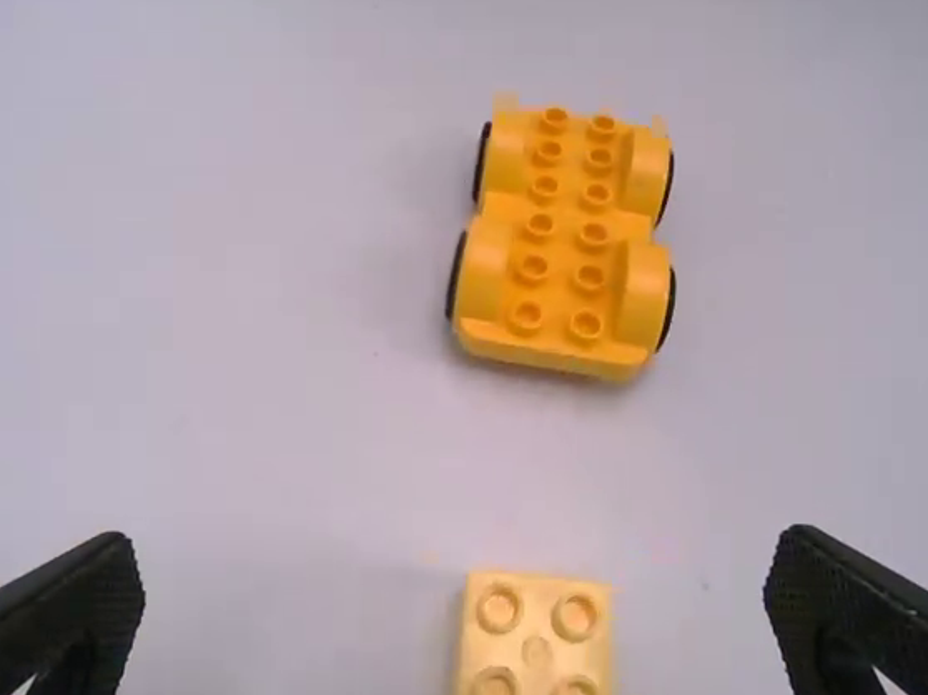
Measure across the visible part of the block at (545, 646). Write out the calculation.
Actual size ≈ 3.3 cm
Edge pixels: (456, 646), (612, 646)
Apparent size = 612 − 456 = 156 px
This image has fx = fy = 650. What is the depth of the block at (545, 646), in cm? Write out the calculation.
Distance from the camera = focal length × actual size ÷ apparent size = 650 × 3.3 ÷ 156 = 13.8 cm
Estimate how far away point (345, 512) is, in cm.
16.9
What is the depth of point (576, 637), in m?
0.136
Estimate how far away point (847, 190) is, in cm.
23.8
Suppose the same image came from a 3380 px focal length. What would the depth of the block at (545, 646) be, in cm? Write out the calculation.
Distance from the camera = focal length × actual size ÷ apparent size = 3380 × 3.3 ÷ 156 = 71.5 cm
